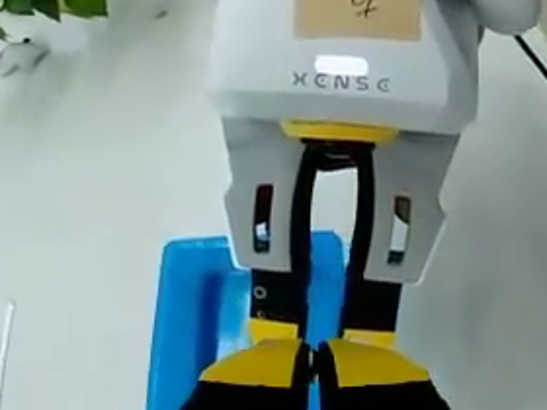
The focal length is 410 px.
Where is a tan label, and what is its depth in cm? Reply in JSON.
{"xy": [338, 4], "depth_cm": 8.1}
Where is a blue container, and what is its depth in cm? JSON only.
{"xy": [206, 289], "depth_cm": 29.3}
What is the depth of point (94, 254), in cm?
33.4
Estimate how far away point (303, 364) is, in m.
0.102
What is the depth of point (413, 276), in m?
0.150
